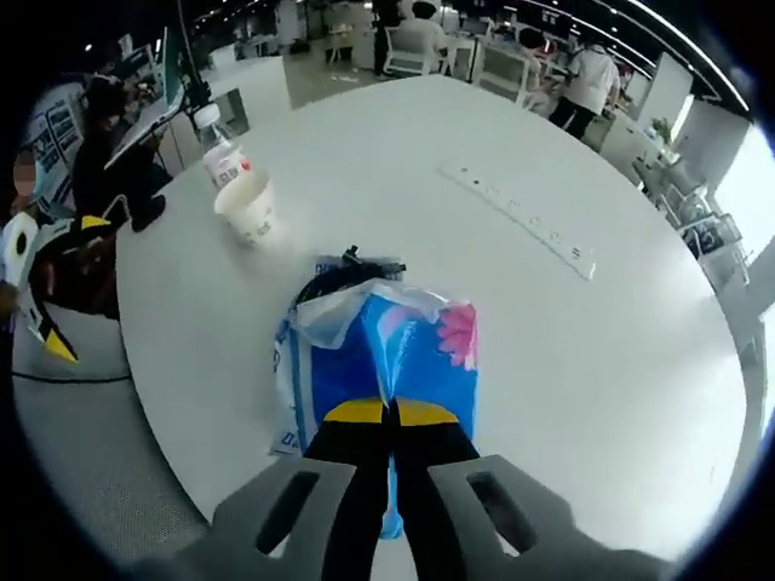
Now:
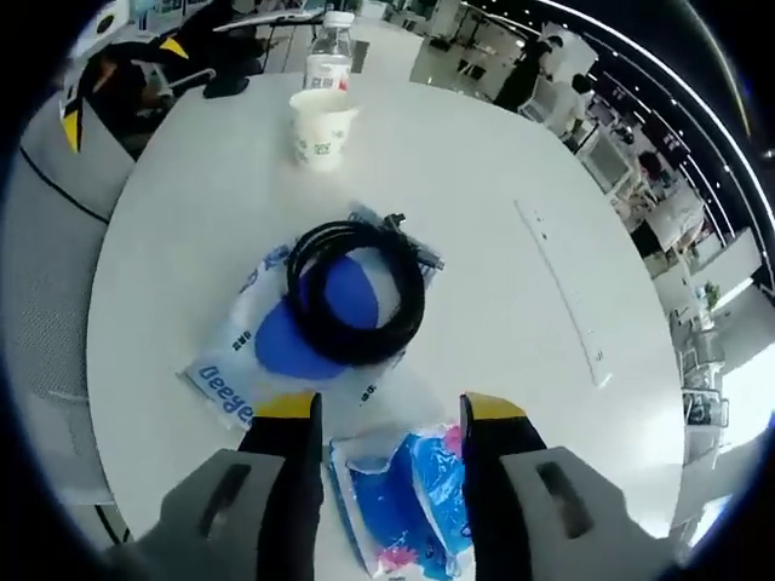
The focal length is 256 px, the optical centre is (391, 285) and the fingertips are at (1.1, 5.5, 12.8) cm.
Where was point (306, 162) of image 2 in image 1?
[257, 244]
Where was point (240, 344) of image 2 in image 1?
[296, 405]
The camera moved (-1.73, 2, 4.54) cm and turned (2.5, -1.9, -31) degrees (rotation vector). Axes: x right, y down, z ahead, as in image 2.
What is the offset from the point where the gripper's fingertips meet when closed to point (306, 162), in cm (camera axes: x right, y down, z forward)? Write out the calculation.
Same point in image 1: (257, 244)
Lens distortion: too large to triangulate
Depth by eye ≈ 24.5 cm
Right of the camera ≈ -9.2 cm
Down from the camera ≈ -13.4 cm
Offset = (right, down, depth) − fingertips = (-9.2, -13.4, 24.5) − (1.1, 5.5, 12.8) = (-10.3, -18.9, 11.7) cm
Would the fingertips close on that exact spot? no
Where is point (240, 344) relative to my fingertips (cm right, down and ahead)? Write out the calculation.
Same point in image 1: (296, 405)
Lens distortion: too large to triangulate
Depth by eye ≈ 15.9 cm
Right of the camera ≈ -11.0 cm
Down from the camera ≈ 4.3 cm
Offset = (right, down, depth) − fingertips = (-11.0, 4.3, 15.9) − (1.1, 5.5, 12.8) = (-12.1, -1.2, 3.1) cm
Would the fingertips close on that exact spot? no
